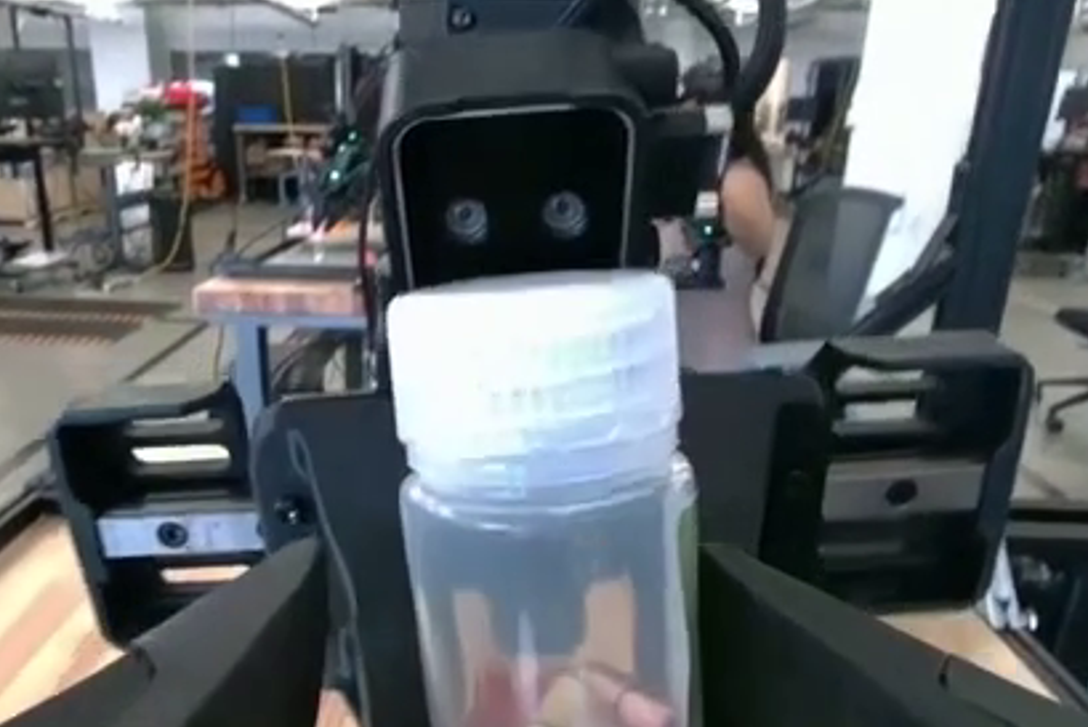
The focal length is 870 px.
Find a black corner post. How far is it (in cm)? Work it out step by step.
Pixel: (988, 238)
Endpoints: (973, 131), (1038, 146)
Apparent size = sqrt((1038 - 973)**2 + (146 - 131)**2) = 67 px
Physical size ~ 4.3 cm
Depth = focal length * physical size / apparent size = 870 * 4.3 / 67 = 55.8 cm
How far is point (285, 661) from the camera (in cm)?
8.3
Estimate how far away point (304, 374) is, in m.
2.21
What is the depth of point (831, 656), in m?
0.08
